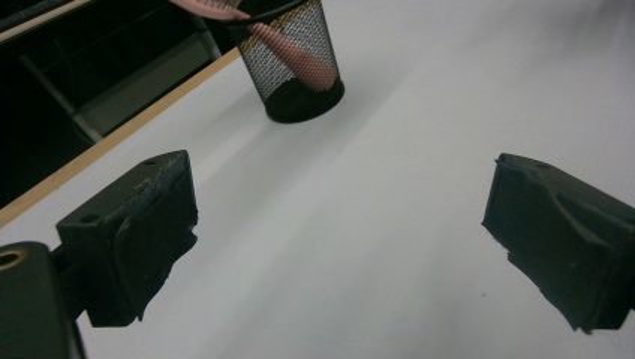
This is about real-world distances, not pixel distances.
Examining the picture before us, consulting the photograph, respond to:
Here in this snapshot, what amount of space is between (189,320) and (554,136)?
0.25 metres

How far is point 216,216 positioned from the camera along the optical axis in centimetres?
24.6

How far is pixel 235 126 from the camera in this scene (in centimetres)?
33.5

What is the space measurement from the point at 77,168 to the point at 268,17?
0.33 metres

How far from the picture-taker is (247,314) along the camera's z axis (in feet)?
0.59

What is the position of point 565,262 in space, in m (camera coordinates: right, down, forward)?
(0.053, 0.018, 0.069)

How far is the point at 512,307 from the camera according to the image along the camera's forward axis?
0.477 feet

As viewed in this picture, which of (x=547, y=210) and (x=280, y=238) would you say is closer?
(x=547, y=210)

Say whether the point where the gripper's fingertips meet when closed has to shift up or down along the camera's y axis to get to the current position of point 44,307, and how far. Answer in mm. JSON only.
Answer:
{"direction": "down", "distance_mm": 17}

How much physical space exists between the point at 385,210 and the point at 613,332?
0.12 m

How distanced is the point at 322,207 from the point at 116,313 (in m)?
0.16

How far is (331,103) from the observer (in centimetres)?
30.5

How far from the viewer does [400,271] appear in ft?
0.57

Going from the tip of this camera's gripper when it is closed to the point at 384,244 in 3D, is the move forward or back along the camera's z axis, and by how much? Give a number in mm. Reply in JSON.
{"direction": "forward", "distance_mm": 76}

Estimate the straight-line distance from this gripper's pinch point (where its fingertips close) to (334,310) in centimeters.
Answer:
8.6

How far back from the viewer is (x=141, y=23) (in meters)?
1.53

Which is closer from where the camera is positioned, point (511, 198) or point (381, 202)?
point (511, 198)

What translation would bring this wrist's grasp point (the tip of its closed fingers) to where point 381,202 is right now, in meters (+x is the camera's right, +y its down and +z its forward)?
(0.031, 0.013, 0.098)

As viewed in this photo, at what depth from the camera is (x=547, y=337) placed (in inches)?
5.27

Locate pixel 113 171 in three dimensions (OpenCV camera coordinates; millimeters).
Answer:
(-217, -9, 344)

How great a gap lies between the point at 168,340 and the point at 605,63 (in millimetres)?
356

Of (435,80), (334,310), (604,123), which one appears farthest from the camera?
(435,80)

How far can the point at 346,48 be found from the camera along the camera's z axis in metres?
0.40

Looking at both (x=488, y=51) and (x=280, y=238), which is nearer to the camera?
(x=280, y=238)

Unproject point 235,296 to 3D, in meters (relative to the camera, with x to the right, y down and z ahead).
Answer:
(-0.048, 0.068, 0.189)

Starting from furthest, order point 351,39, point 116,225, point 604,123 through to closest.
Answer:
point 351,39 > point 604,123 > point 116,225

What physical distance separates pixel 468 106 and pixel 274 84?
160 mm
